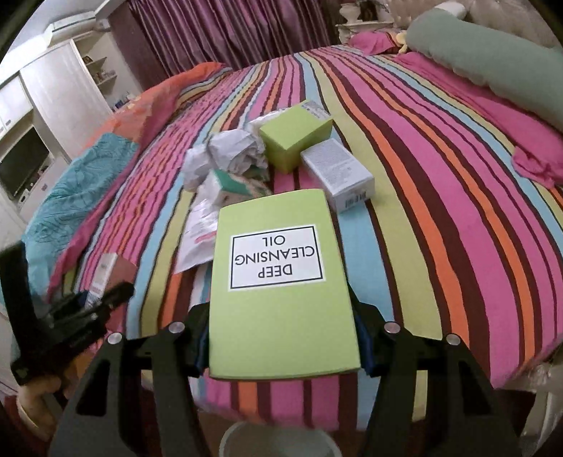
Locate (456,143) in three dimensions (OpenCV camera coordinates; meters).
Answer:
(0.245, -0.120, 0.218)

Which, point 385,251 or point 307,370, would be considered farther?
point 385,251

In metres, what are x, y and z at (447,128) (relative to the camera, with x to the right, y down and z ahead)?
(0.256, -0.155, 0.241)

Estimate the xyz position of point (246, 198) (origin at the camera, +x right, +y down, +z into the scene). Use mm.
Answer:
(-35, -29, 212)

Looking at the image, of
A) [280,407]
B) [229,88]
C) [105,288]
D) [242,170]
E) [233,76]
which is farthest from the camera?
[233,76]

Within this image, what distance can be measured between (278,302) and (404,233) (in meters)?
0.151

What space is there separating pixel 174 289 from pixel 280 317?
0.193m

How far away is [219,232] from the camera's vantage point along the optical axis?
0.100m

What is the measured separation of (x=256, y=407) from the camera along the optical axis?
13.5cm

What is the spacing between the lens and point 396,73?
1.416ft

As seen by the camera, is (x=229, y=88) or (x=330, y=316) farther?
(x=229, y=88)

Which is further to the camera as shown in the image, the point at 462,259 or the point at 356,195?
the point at 356,195

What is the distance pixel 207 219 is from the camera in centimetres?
21.9

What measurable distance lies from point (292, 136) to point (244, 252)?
0.607 ft

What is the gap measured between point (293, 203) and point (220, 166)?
160 mm

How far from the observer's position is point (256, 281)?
0.275 ft

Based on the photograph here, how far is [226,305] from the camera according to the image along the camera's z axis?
0.080m

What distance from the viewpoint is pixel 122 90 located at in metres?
1.960

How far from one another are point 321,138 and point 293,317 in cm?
23.5

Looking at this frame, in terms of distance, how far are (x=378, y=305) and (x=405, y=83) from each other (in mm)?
516

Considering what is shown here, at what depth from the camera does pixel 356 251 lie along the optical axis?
18.3cm

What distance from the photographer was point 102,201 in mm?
441

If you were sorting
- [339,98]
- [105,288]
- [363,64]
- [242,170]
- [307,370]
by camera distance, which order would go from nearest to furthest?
[307,370] → [105,288] → [242,170] → [339,98] → [363,64]
